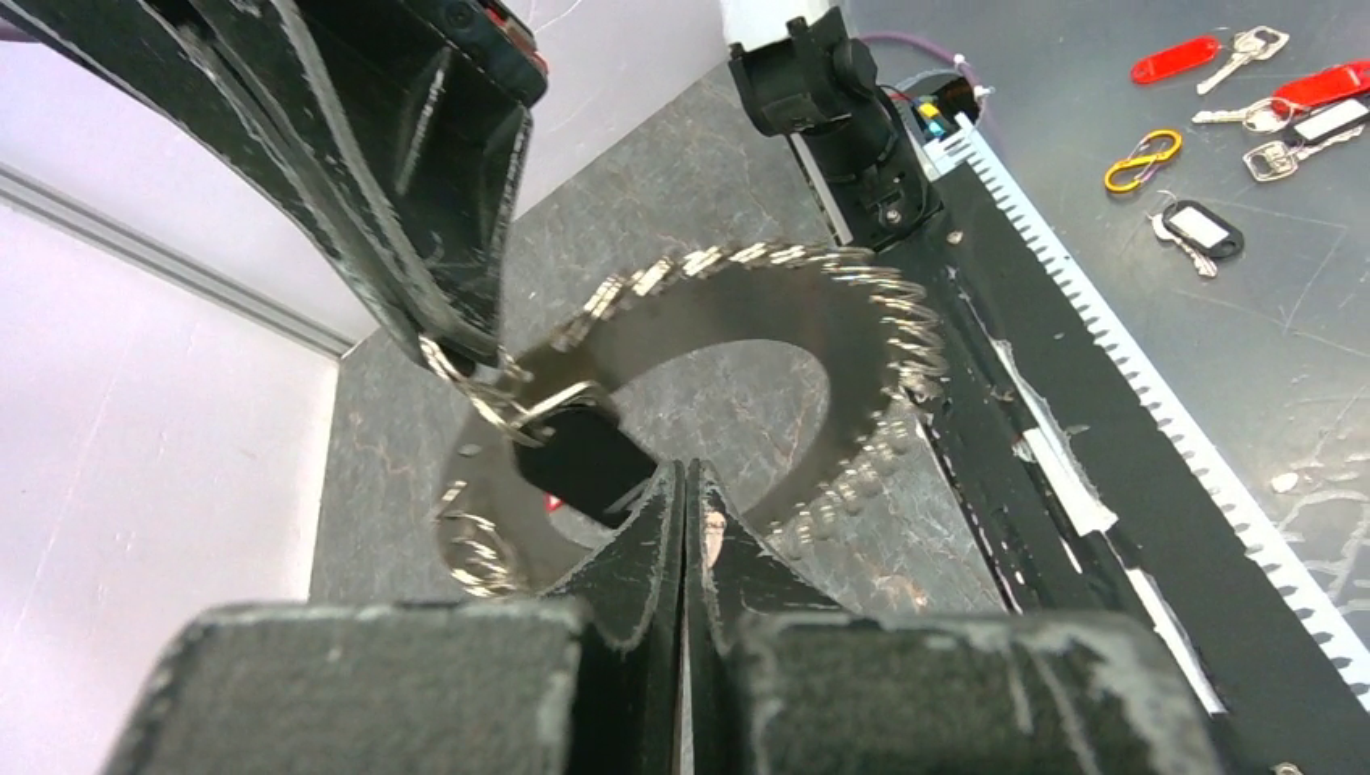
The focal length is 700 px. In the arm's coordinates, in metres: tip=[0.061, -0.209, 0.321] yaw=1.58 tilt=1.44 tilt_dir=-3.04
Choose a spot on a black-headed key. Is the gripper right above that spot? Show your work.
Black-headed key: at (580, 460)
Going straight down, the gripper lands at: (1028, 660)
Gap right in the picture ≈ -0.020 m
Gap up in the picture ≈ 0.005 m
Picture right, in the arm's axes = (cos(yaw), sin(yaw)) = (cos(1.58), sin(1.58)) = (-0.009, 1.000)
Picture up, in the arm's axes = (-sin(yaw), cos(yaw)) = (-1.000, -0.009)
Move = gap right × picture right + gap up × picture up = -0.020 × (-0.009, 1.000) + 0.005 × (-1.000, -0.009) = (-0.005, -0.020) m
New position = tip + move = (0.061, -0.209) + (-0.005, -0.020) = (0.056, -0.229) m
Distance to move = √((-0.005)² + (-0.020)²) = 0.021 m
Lined up (within 0.02 m)? 0.021 ≥ 0.02, so no
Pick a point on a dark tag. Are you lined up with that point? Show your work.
Dark tag: at (1204, 230)
Going straight down, the gripper lands at: (1028, 660)
Gap right in the picture ≈ 0.151 m
Gap up in the picture ≈ 0.223 m
Picture right, in the arm's axes = (cos(yaw), sin(yaw)) = (cos(1.58), sin(1.58)) = (-0.009, 1.000)
Picture up, in the arm's axes = (-sin(yaw), cos(yaw)) = (-1.000, -0.009)
Move = gap right × picture right + gap up × picture up = 0.151 × (-0.009, 1.000) + 0.223 × (-1.000, -0.009) = (-0.224, 0.149) m
New position = tip + move = (0.061, -0.209) + (-0.224, 0.149) = (-0.163, -0.060) m
Distance to move = √((-0.224)² + 0.149²) = 0.269 m
Lined up (within 0.02 m)? 0.269 ≥ 0.02, so no
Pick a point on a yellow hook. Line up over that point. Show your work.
Yellow hook: at (1143, 159)
Going straight down, the gripper lands at: (1028, 660)
Gap right in the picture ≈ 0.139 m
Gap up in the picture ≈ 0.291 m
Picture right, in the arm's axes = (cos(yaw), sin(yaw)) = (cos(1.58), sin(1.58)) = (-0.009, 1.000)
Picture up, in the arm's axes = (-sin(yaw), cos(yaw)) = (-1.000, -0.009)
Move = gap right × picture right + gap up × picture up = 0.139 × (-0.009, 1.000) + 0.291 × (-1.000, -0.009) = (-0.292, 0.136) m
New position = tip + move = (0.061, -0.209) + (-0.292, 0.136) = (-0.231, -0.073) m
Distance to move = √((-0.292)² + 0.136²) = 0.322 m
Already lined up (within 0.02 m)? 0.322 ≥ 0.02, so no
